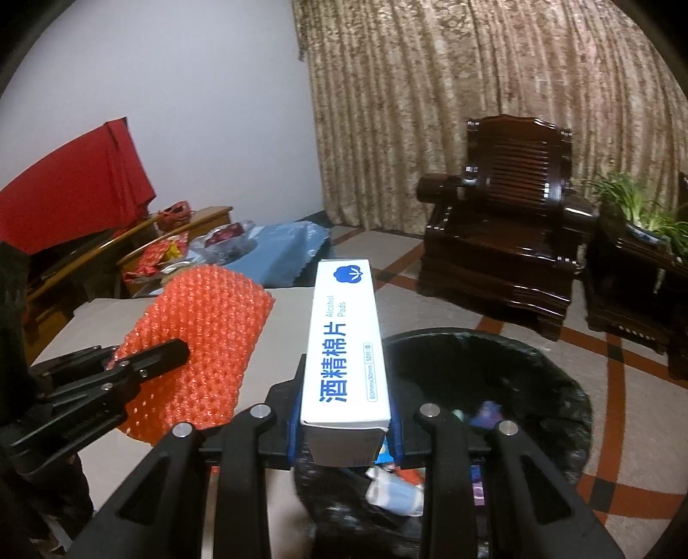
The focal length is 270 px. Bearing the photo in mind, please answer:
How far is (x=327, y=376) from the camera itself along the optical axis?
0.093 meters

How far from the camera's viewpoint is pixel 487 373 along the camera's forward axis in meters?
0.352

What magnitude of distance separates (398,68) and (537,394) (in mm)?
2249

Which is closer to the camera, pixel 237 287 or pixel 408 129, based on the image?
pixel 237 287

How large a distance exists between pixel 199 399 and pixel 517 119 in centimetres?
184.3

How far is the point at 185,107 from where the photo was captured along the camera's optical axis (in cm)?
132.7

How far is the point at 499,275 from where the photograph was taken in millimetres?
1021

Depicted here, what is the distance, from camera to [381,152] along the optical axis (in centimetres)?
198.4

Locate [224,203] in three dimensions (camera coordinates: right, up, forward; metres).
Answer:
(-0.960, 0.721, 1.875)

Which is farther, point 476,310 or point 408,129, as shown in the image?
point 408,129

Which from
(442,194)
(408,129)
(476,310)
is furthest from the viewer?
(408,129)

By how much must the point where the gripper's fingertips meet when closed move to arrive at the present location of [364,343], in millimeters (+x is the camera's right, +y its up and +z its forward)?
(7, 16, -24)

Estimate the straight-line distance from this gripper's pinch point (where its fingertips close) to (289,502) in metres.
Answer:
0.220

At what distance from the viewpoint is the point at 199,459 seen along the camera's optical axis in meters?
0.061

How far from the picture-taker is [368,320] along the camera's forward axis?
115 mm

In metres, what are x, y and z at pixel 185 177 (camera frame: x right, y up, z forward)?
(-1.173, 0.857, 1.560)

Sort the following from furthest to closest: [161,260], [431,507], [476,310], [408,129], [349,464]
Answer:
[408,129], [476,310], [161,260], [349,464], [431,507]

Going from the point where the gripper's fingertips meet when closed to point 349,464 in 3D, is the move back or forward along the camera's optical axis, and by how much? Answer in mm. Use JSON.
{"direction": "back", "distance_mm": 26}

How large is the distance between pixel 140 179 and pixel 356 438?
5.513ft

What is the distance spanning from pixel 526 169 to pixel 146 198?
2.219 metres

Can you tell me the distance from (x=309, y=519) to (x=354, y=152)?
245.7 centimetres

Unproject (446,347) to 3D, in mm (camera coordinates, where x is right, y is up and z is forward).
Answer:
(153, -81, 374)

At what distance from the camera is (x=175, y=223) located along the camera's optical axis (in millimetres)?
1313

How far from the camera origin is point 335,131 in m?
2.149

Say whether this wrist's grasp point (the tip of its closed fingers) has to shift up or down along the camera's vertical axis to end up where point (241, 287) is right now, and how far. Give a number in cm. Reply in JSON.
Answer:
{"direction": "up", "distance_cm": 4.1}

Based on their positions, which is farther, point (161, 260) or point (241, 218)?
point (241, 218)

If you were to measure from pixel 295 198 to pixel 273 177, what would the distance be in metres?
0.317
